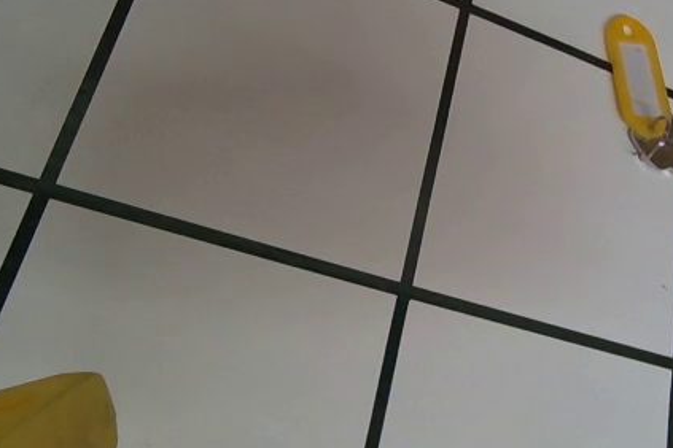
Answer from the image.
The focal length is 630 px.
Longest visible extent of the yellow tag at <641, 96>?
Approx. 4.9 cm.
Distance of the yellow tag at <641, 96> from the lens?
Approx. 23.4 cm.
